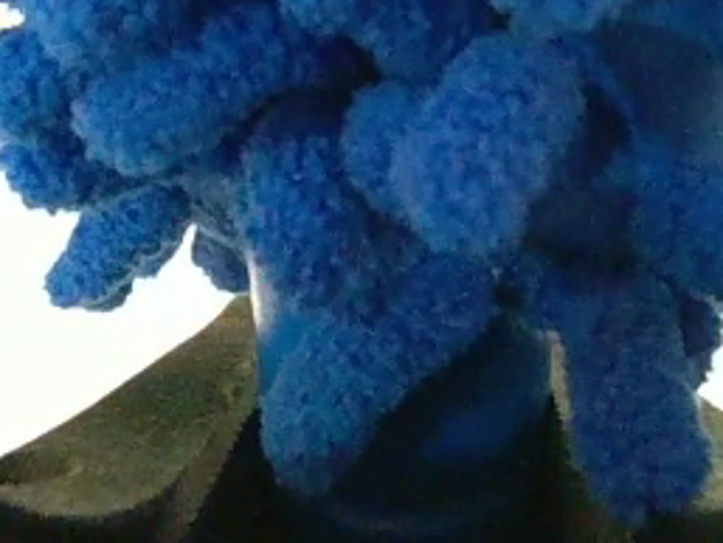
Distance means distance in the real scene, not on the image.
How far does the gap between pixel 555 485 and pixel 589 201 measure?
1.17 inches

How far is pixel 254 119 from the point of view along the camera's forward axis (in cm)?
7.1

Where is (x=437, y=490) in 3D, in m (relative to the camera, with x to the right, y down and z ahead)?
(0.006, 0.017, 0.088)

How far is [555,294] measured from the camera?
0.07m

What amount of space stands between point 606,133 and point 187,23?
2.6 cm

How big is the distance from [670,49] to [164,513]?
40mm

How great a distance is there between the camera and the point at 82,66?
0.07 meters

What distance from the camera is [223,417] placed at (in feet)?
0.29

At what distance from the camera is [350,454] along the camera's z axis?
0.08m

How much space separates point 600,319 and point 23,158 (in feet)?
0.14

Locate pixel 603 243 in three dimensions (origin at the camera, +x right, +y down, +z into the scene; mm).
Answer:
(15, -2, 70)

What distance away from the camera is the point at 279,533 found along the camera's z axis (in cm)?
9.7

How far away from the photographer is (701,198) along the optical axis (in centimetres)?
6.6

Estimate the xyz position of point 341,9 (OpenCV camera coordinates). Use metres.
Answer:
(-0.001, -0.015, 0.061)

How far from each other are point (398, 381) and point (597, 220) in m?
0.02

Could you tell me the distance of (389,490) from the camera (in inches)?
3.48

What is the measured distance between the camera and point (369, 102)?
6.7 cm

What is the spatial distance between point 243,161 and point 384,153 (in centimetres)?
1.2
